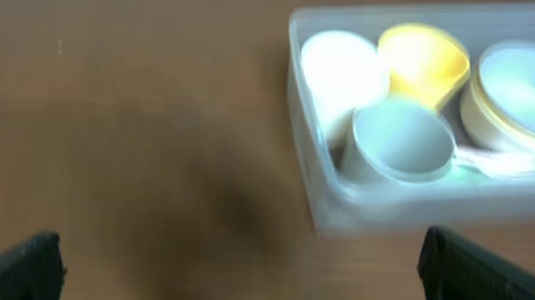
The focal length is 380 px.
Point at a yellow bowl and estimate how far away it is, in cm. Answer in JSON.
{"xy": [428, 58], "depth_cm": 34.9}
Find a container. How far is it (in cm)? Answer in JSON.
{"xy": [468, 197], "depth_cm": 25.8}
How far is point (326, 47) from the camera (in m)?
0.334
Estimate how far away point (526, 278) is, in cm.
6.6
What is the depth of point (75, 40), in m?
0.457
